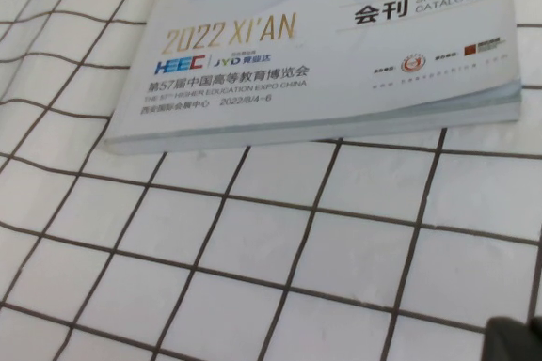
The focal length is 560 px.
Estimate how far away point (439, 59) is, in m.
0.28
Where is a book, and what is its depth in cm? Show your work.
Position in the image: (254, 55)
Edges: (134, 62), (516, 39)
Apparent span = sqrt((516 - 134)^2 + (62 - 39)^2) = 383 px
Physical span: about 22.3 cm
Depth = focal length * physical span / apparent span = 560 * 22.3 / 383 = 32.6 cm
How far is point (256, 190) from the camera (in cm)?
29.0
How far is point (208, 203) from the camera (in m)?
0.29
